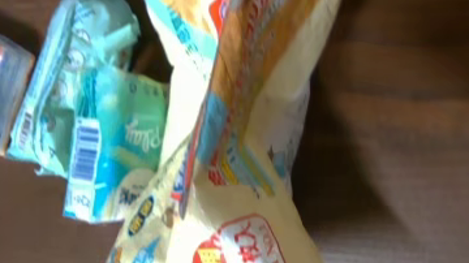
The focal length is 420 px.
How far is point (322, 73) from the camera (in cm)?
21.0
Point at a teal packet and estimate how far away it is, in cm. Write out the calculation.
Position in the image: (123, 111)
Opposite edges: (105, 221), (127, 73)
Size in pixels = sqrt((127 - 105)^2 + (221 - 73)^2) = 150 px
True size ≈ 7.1 cm
Distance = focal length * true size / size in pixels = 420 * 7.1 / 150 = 19.9 cm
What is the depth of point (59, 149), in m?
0.22
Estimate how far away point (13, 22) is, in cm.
28.0
